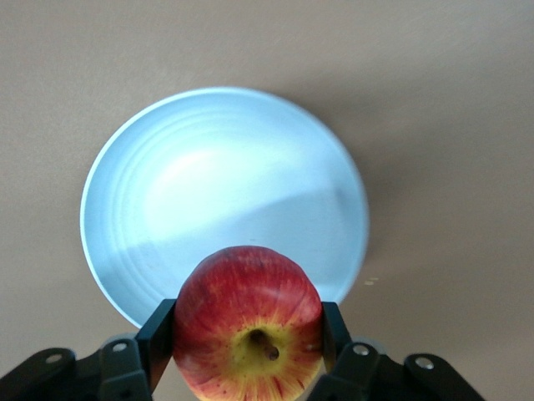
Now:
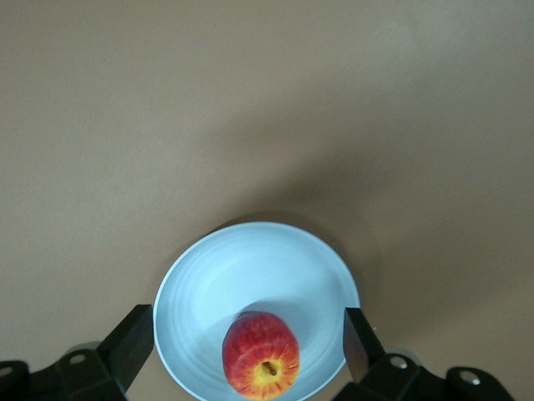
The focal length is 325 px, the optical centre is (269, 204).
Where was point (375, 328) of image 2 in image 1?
[376, 279]
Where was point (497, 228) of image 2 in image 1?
out of view
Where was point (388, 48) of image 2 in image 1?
out of view
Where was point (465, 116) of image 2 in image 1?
out of view
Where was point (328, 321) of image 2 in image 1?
[320, 256]
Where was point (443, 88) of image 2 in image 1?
out of view
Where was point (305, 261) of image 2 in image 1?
[306, 170]
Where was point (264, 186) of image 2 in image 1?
[268, 51]
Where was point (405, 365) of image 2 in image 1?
on the gripper
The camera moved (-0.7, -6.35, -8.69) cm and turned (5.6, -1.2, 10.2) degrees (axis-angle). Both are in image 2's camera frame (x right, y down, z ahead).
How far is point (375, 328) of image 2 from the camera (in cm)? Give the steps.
Same point in image 1: (376, 279)
Lens distortion: small
With the camera's turn undone = (376, 279) rotated by (-5.6, 1.2, -10.2) degrees = (401, 292)
Shift in y = 292 - 328 = -36 px
Pixels from centre = 292 - 204 = 88 px
Depth = (focal length * move down - pixels from centre * move ahead) / shift = (325 * (-6.35) - 88 * (-8.69)) / (-36) = (-2063.75 - (-764.72)) / (-36) = -1299.03 / (-36) = 36.1 cm
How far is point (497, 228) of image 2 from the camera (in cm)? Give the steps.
Same point in image 1: out of view, so can't triangulate
Depth ≈ 34.4 cm
